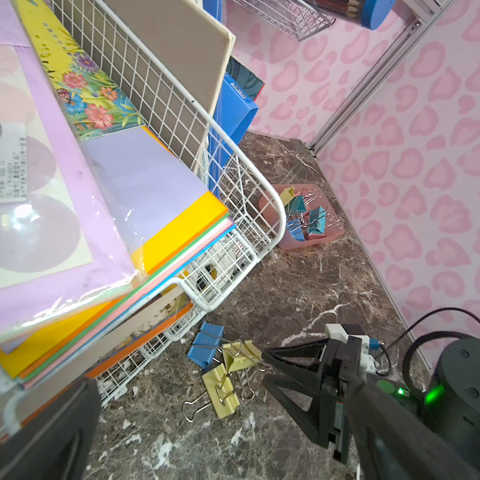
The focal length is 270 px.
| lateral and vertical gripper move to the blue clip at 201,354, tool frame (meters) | left: 0.03 / down: 0.19 |
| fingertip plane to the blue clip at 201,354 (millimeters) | 182 |
